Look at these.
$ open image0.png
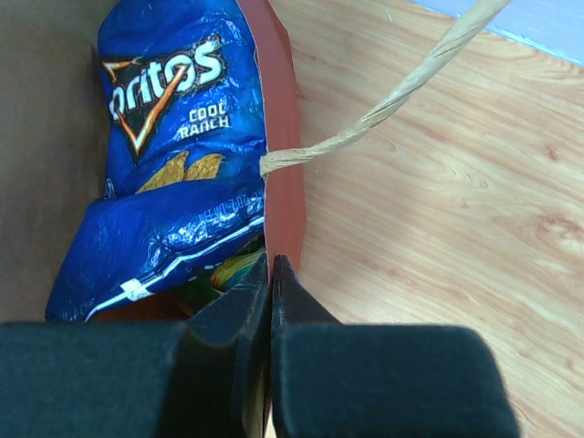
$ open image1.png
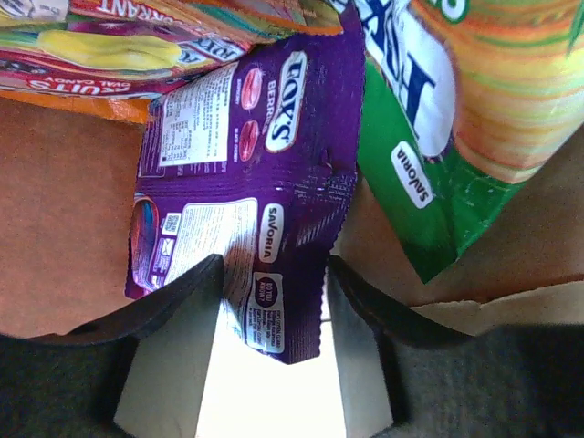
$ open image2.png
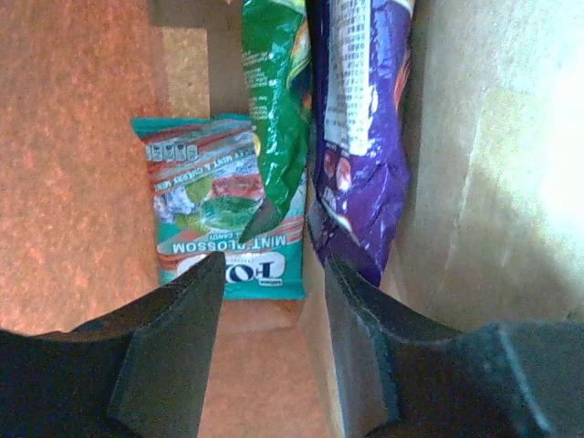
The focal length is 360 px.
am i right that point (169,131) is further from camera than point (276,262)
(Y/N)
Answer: N
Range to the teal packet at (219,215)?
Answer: ~29.4 cm
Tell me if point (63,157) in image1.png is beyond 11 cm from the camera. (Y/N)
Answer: Y
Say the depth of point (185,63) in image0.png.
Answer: ~25.6 cm
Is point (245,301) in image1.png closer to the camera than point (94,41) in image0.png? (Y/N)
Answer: Y
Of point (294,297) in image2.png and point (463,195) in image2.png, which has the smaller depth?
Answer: point (463,195) in image2.png
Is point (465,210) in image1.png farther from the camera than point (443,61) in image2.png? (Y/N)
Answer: N
